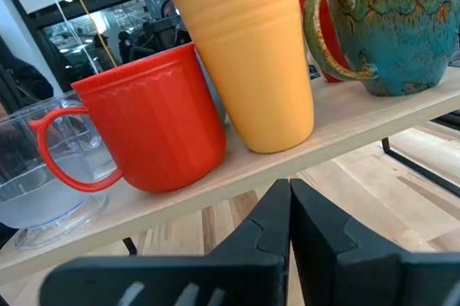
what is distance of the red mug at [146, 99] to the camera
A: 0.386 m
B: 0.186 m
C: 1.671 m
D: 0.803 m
B
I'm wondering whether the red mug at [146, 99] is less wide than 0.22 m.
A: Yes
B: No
A
